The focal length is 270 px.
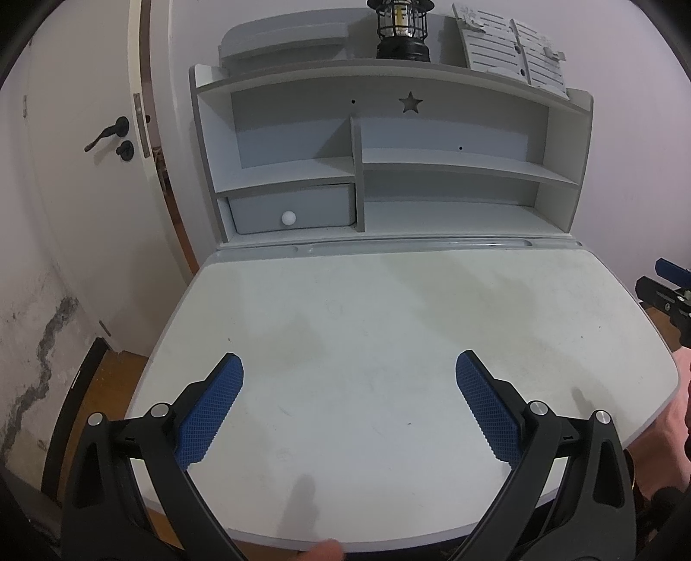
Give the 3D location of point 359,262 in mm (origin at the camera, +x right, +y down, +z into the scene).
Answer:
(20, -25, 385)

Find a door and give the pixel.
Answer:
[86,150]

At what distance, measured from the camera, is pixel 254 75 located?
0.950 ft

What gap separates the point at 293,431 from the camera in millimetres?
195

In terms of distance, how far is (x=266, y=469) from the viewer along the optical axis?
16.6cm

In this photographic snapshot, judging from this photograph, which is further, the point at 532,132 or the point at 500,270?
the point at 532,132

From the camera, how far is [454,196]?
559 millimetres

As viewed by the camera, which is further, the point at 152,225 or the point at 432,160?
the point at 152,225

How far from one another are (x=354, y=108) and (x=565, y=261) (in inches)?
19.59

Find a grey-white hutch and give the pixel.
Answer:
(388, 172)

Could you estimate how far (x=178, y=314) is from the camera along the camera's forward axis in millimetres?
311

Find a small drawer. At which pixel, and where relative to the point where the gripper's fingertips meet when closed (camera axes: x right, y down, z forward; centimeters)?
(293, 209), offset (-9.0, -15.5, 31.0)

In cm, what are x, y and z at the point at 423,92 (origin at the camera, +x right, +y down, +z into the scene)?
(15.4, -37.5, 41.9)

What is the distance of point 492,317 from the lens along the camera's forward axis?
28.4cm

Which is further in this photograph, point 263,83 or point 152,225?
point 152,225

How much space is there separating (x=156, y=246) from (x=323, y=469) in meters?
0.65

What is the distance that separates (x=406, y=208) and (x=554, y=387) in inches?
17.21

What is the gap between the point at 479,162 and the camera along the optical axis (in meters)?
0.41

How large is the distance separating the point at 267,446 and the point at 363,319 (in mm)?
171

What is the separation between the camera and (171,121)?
0.43 meters
